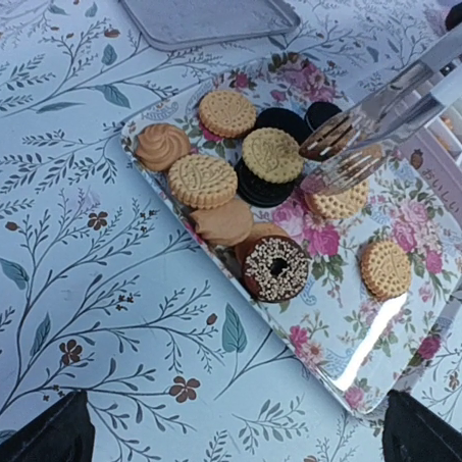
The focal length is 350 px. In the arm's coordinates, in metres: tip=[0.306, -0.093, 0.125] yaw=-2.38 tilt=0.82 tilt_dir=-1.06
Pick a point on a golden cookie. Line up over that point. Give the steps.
Golden cookie: at (202, 181)
Where the gripper would land: (187, 385)
Offset right in the picture ~ 0.001 m
Offset up in the picture ~ 0.132 m
Picture right, in the arm's axes = (cos(yaw), sin(yaw)) = (cos(-2.38), sin(-2.38)) = (-0.724, -0.690)
Picture up, in the arm's axes = (-sin(yaw), cos(yaw)) = (0.690, -0.724)
Move = offset right * picture right + offset up * picture up = 0.001 * (-0.724, -0.690) + 0.132 * (0.690, -0.724) = (0.090, -0.096) m
New position = tip + move = (0.306, -0.093) + (0.090, -0.096) = (0.396, -0.189) m
Distance to move = sqrt(0.090**2 + (-0.096)**2) = 0.132 m
Lined up before moving (within 0.02 m)? 0.132 >= 0.02, so no
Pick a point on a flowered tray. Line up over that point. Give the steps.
Flowered tray: at (356, 341)
Where the gripper would land: (187, 385)
Offset right in the picture ~ 0.124 m
Offset up in the picture ~ 0.028 m
Picture right, in the arm's axes = (cos(yaw), sin(yaw)) = (cos(-2.38), sin(-2.38)) = (-0.724, -0.690)
Picture up, in the arm's axes = (-sin(yaw), cos(yaw)) = (0.690, -0.724)
Move = offset right * picture right + offset up * picture up = 0.124 * (-0.724, -0.690) + 0.028 * (0.690, -0.724) = (-0.070, -0.106) m
New position = tip + move = (0.306, -0.093) + (-0.070, -0.106) = (0.236, -0.199) m
Distance to move = sqrt((-0.070)**2 + (-0.106)**2) = 0.127 m
Lined up before moving (within 0.02 m)? 0.127 >= 0.02, so no
